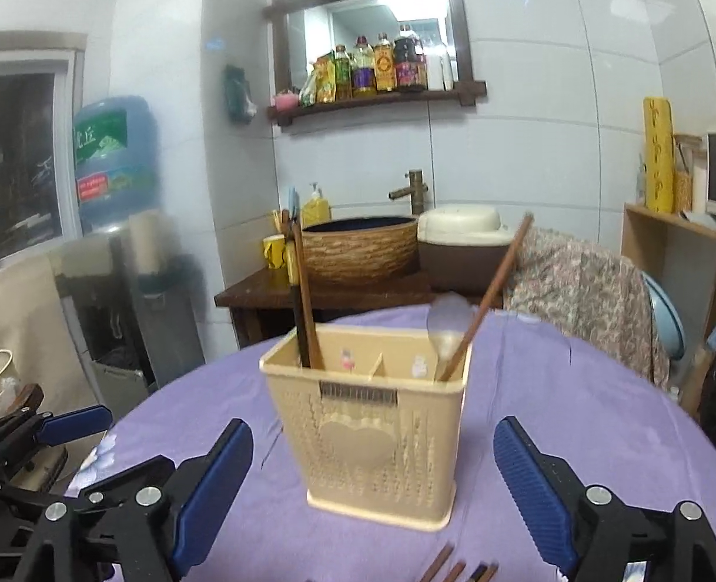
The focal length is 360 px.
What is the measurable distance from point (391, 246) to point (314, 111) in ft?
2.115

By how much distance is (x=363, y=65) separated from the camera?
1.041 metres

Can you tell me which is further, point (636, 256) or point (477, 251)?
point (636, 256)

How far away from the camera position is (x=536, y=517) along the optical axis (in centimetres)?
7.1

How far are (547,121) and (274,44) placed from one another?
3.406ft

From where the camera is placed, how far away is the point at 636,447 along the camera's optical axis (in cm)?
27.5

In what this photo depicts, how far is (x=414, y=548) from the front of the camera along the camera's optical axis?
23.5 cm

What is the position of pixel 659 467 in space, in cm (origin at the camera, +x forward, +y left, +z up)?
(23.9, -30.8, -17.2)

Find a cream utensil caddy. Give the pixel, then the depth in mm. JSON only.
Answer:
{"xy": [373, 434], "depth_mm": 228}

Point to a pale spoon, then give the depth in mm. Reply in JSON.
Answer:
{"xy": [447, 321], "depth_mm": 247}

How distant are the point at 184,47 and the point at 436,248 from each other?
3.237ft

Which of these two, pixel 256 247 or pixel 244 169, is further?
pixel 256 247

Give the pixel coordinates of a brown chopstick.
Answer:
(491, 291)

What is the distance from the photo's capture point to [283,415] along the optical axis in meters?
0.255

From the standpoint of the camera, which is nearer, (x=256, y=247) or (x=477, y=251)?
(x=477, y=251)

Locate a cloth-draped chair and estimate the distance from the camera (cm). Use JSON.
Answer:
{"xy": [579, 291], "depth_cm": 68.9}

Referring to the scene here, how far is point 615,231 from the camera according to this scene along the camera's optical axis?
1026 millimetres

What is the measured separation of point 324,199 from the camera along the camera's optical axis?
1.305 metres

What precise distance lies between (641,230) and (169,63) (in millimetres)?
1671

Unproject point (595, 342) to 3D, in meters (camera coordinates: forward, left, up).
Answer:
(0.718, -0.561, -0.110)

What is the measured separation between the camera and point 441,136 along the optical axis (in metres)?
1.124
